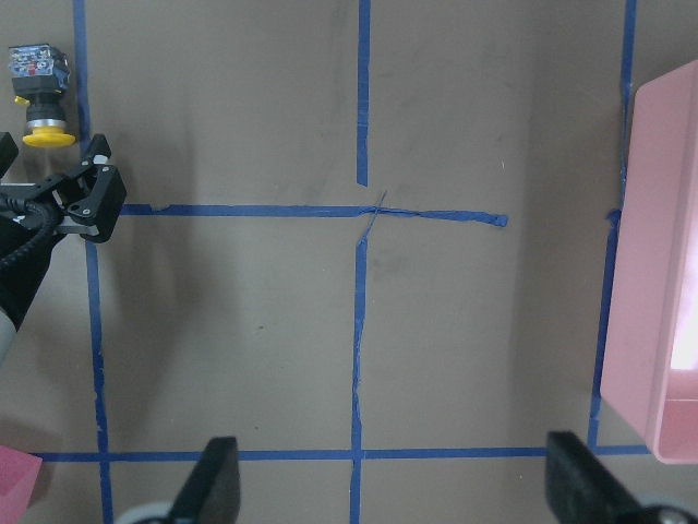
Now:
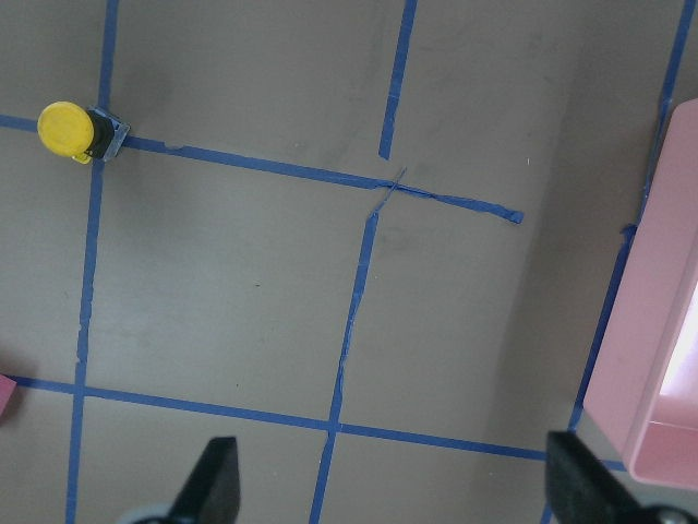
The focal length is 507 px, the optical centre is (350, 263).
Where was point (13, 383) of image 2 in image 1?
[39, 460]
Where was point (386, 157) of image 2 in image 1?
[365, 184]
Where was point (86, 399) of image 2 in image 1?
[112, 464]
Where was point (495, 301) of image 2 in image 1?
[495, 306]
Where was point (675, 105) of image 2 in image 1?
[636, 88]
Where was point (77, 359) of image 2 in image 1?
[98, 428]
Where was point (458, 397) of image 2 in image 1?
[475, 406]
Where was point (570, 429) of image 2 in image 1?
[589, 422]
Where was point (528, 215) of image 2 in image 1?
[512, 217]
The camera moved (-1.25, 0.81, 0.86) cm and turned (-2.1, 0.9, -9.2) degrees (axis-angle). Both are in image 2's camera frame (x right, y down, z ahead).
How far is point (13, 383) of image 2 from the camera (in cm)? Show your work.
In image 1: (39, 460)
Lens distortion: small
With the camera's turn undone = (39, 460) rotated by (2.1, -0.9, 9.2) degrees = (6, 388)
Disparity in x = 6 - 13 = -7 px, too small to triangulate
Depth: about 46.9 cm
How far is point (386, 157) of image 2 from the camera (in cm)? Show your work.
In image 1: (365, 184)
Lens distortion: small
With the camera's turn undone = (365, 184) rotated by (2.1, -0.9, 9.2) degrees = (371, 168)
Disparity in x = 371 - 386 = -15 px
Pixels from centre = 371 - 350 = 21 px
Depth = (focal length * move right - pixels from centre * move ahead) / disparity = (507 * (-1.25) - 21 * 0.86) / (-15) = (-633.75 - 18.06) / (-15) = -651.81 / (-15) = 43.5 cm
